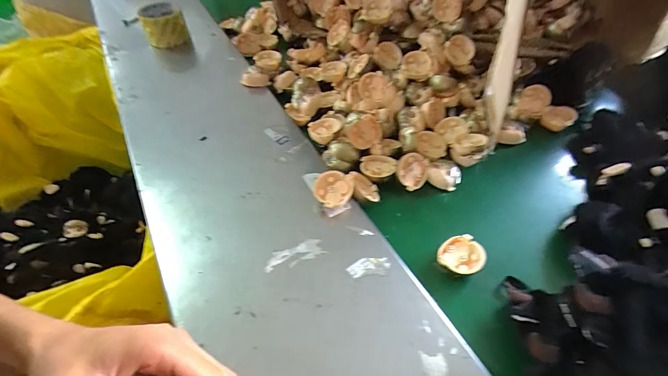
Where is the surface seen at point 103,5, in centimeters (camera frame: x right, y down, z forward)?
(-68.4, -54.1, 97.9)

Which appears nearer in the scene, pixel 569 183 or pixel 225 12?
pixel 569 183

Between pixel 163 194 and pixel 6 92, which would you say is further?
pixel 6 92

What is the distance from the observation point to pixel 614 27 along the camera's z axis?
59.3 centimetres

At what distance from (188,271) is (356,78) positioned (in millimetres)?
398

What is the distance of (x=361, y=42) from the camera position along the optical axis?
603 millimetres

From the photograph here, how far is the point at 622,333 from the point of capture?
248 mm

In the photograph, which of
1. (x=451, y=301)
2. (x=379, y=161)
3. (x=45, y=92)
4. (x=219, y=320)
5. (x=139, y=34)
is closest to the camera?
(x=219, y=320)

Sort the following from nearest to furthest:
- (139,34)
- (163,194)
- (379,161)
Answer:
(163,194) < (379,161) < (139,34)

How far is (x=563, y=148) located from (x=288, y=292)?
1.554 feet

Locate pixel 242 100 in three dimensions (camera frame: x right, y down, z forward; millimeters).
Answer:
(-157, -150, 570)

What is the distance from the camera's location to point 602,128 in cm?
52.3

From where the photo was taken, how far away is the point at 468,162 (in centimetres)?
47.8

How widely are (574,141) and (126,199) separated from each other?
0.901m

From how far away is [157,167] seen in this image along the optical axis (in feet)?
1.530

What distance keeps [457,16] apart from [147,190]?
0.572 metres

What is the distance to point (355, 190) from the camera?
0.426 meters

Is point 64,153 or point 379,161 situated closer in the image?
point 379,161

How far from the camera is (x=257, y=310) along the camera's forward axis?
1.108 feet

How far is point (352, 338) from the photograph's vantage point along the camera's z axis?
32.3 centimetres

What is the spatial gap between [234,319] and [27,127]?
2.505 ft

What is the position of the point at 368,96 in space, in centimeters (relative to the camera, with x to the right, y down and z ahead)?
(5.8, -15.3, 55.3)

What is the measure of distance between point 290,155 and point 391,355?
29.2 cm
